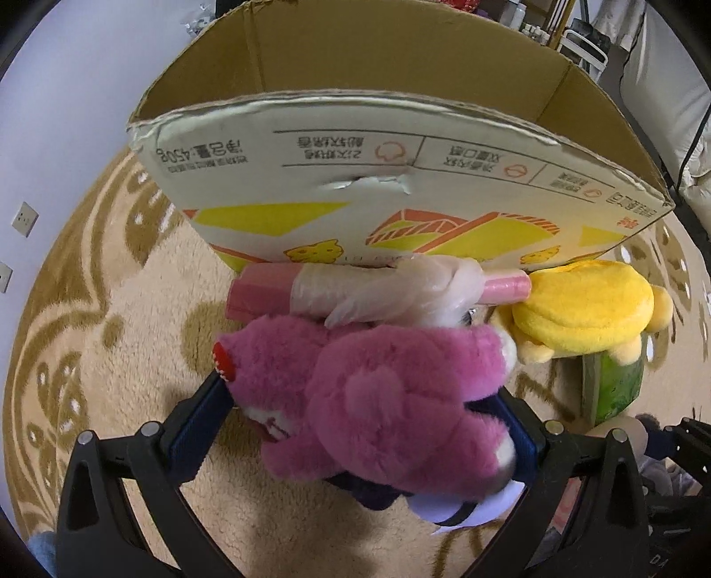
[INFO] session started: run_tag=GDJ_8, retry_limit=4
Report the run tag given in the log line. GDJ_8
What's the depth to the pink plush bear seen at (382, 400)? 7.0 cm
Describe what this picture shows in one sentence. A black gripper reaches around a pink plush toy on a tan patterned cloth, with a yellow plush toy, a pink wrapped item and an open cardboard box nearby.
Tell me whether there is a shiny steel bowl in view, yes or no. No, there is no steel bowl in view.
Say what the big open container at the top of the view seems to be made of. Printed cardboard.
